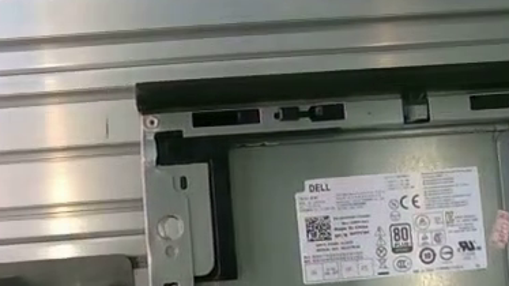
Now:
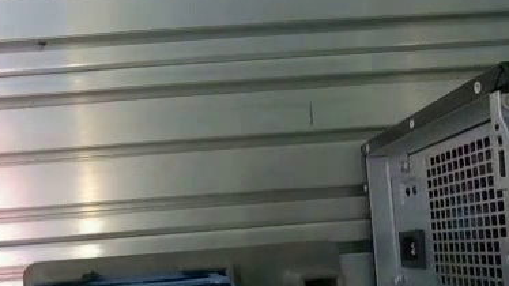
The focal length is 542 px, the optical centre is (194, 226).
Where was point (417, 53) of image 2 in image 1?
[219, 65]
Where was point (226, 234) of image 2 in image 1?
[20, 248]
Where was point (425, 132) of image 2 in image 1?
hidden
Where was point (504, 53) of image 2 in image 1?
[310, 64]
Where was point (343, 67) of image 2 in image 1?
[143, 79]
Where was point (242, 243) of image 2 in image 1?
[36, 257]
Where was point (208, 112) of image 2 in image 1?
[5, 125]
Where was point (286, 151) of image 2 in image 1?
[82, 165]
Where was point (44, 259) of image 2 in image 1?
out of view
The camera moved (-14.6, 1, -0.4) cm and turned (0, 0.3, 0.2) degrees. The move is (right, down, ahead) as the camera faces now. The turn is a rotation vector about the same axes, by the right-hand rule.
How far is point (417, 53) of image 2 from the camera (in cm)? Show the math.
Same point in image 1: (219, 65)
Lens distortion: small
Without the rotation = (219, 65) rotated by (0, -0.3, -0.2) degrees = (216, 65)
Disparity in x = 216 - 417 = -201 px
Pixels from centre = 216 - 194 = 22 px
Depth = (focal length × move right - pixels from centre × move ahead) / disparity = (542 × (-14.6) - 22 × (-0.4)) / (-201) = (-7913.2 - (-8.8)) / (-201) = -7904.4 / (-201) = 39.3 cm
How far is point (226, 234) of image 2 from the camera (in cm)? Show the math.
Same point in image 1: (20, 248)
Lens distortion: small
Without the rotation = (20, 248) rotated by (0, -0.3, -0.2) degrees = (17, 249)
Disparity in x = 17 - 226 = -209 px
Pixels from centre = 17 - 194 = -177 px
Depth = (focal length × move right - pixels from centre × move ahead) / disparity = (542 × (-14.6) - (-177) × (-0.4)) / (-209) = (-7913.2 - 70.8) / (-209) = -7984 / (-209) = 38.2 cm
